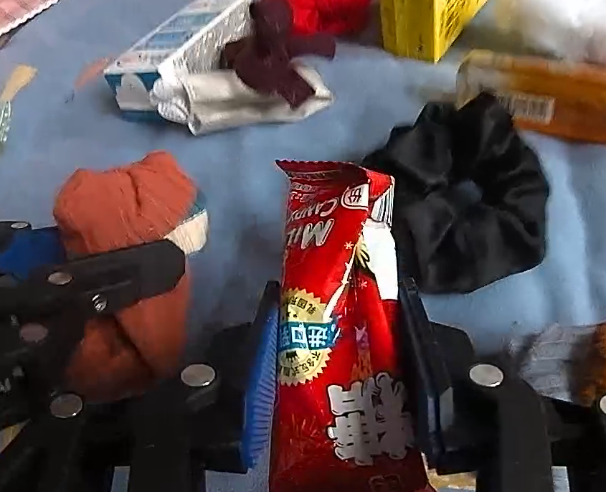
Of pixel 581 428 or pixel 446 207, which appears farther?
pixel 446 207

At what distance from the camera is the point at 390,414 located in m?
0.092

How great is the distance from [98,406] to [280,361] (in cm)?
4.5

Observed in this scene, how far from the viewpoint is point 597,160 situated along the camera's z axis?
0.543ft

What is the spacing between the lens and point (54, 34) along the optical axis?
1.325 feet

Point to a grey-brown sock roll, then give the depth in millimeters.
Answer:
(597, 357), 98 millimeters

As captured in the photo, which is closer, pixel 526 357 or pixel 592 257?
pixel 526 357

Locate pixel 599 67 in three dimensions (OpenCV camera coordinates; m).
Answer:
(0.187, -0.107, 0.215)

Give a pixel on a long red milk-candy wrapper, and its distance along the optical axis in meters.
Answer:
[338,275], 0.109 meters

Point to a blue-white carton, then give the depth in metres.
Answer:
(179,45), 0.228 metres

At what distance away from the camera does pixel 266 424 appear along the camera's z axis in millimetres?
90

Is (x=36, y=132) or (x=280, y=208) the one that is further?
(x=36, y=132)

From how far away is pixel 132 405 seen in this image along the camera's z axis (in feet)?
0.247

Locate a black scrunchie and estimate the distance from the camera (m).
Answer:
(462, 204), 0.146 m

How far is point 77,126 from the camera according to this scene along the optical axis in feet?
0.907

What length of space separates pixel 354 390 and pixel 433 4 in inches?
8.19

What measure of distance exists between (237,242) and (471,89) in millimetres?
126

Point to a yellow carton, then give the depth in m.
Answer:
[435, 8], 0.211 m

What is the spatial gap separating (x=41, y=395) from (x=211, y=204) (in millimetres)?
136

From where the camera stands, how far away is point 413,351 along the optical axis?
0.090 m

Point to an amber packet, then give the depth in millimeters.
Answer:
(566, 95), 163 millimeters

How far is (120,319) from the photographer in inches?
4.85

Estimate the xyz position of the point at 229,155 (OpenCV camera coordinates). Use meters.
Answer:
(-0.037, -0.045, 0.218)
